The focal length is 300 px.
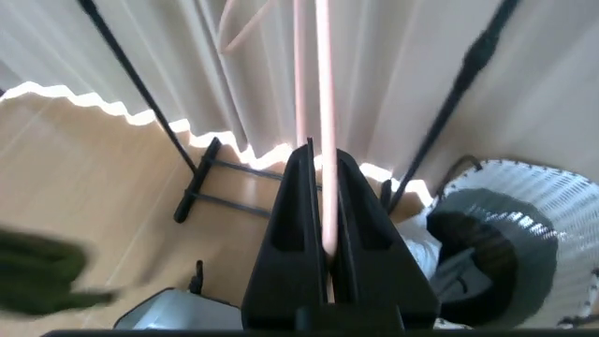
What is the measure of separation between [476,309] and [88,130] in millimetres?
1788

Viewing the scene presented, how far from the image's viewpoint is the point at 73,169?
136.0 cm

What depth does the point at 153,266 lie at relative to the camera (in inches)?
45.01

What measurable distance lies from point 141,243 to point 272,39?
926mm

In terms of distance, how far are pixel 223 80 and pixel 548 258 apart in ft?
3.598

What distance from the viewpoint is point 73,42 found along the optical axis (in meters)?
1.087

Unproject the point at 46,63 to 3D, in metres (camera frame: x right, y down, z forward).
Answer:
(-1.113, -0.481, 1.309)

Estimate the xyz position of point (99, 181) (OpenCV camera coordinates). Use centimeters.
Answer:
(-87.9, 4.0, 132.2)

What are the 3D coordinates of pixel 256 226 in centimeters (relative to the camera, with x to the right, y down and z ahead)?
(-16.3, 21.1, 118.2)

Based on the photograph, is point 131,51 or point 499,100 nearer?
point 499,100

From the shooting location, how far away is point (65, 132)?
145.5cm

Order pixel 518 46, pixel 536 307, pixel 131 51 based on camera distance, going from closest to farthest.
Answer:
pixel 518 46 → pixel 536 307 → pixel 131 51

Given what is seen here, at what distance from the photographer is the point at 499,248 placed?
100.5 cm

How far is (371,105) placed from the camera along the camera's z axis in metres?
0.860

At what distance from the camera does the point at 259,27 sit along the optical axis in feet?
2.485

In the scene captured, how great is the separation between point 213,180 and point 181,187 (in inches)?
5.54

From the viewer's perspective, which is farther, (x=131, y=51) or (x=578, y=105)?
(x=131, y=51)

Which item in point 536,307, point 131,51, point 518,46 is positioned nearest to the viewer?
point 518,46

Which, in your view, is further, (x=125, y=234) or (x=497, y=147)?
(x=125, y=234)

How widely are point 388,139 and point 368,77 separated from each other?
1.021ft

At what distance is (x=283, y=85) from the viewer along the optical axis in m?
0.899

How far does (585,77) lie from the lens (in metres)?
0.590

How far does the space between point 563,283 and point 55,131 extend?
6.716ft
